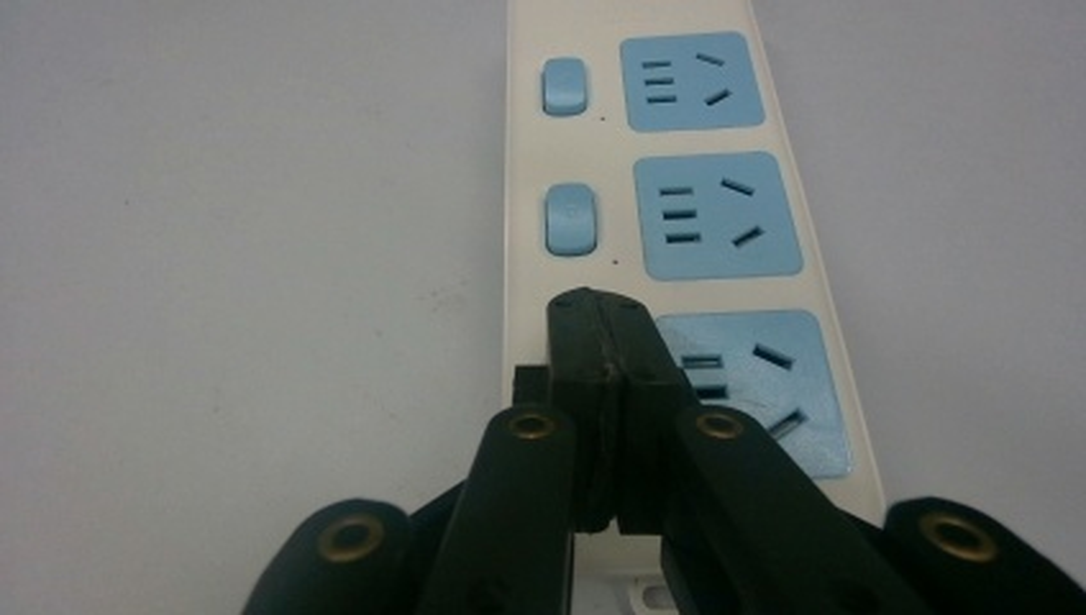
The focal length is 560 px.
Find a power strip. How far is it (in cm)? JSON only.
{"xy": [656, 213], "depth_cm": 12.8}
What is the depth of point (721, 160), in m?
0.133
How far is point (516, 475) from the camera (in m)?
0.063
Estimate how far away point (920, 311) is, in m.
0.145
